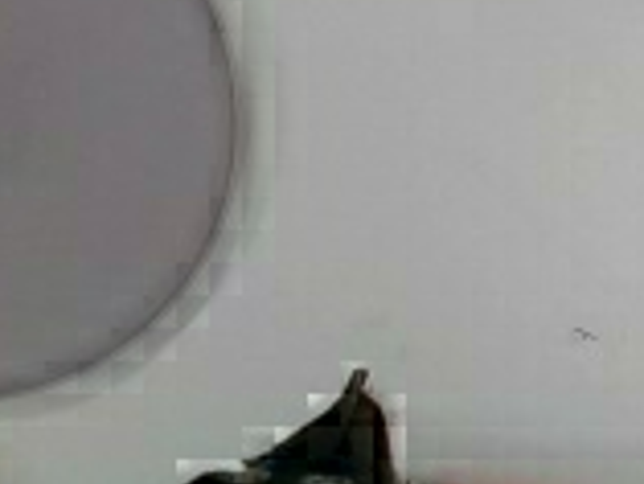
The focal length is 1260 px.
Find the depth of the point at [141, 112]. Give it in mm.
512 millimeters
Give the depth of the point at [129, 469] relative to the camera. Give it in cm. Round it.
53 centimeters
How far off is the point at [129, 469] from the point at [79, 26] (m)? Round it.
0.18 meters
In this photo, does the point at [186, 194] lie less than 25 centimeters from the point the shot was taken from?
No
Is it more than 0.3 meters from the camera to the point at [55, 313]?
Yes
